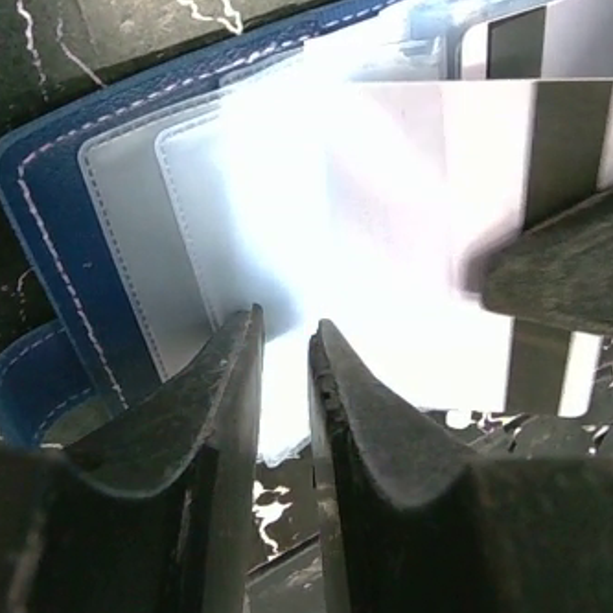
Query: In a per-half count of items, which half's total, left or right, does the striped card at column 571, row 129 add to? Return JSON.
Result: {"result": "right"}
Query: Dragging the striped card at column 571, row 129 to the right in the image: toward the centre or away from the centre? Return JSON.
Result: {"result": "away from the centre"}
